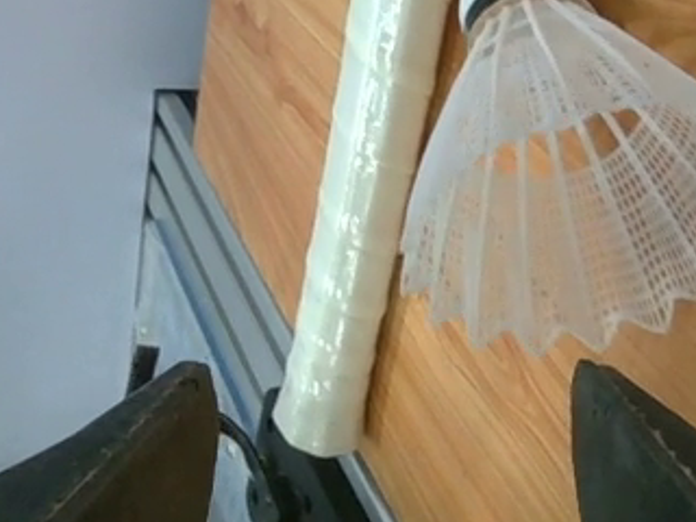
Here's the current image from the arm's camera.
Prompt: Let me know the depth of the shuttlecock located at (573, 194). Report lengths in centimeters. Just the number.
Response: 18.9

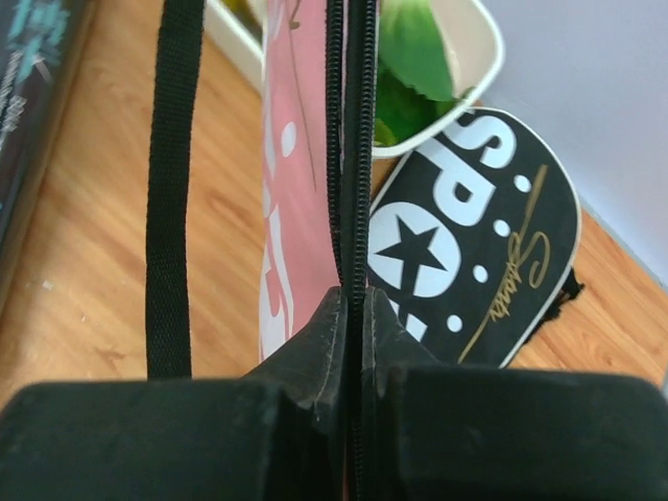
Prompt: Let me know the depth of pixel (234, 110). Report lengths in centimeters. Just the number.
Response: 45.8

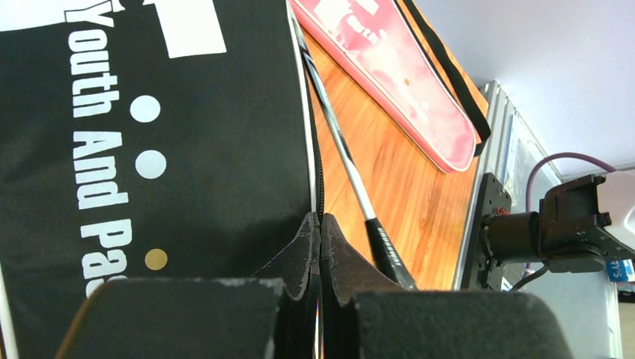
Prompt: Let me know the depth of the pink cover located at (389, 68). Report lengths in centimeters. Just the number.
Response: 36.8

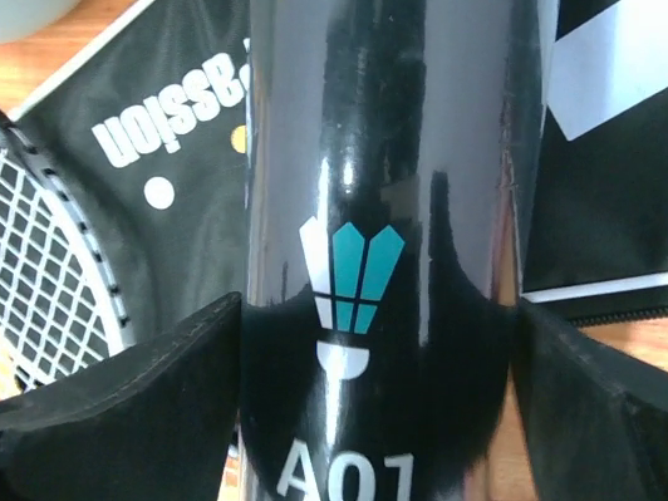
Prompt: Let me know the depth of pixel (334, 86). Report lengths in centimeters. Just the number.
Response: 10.0

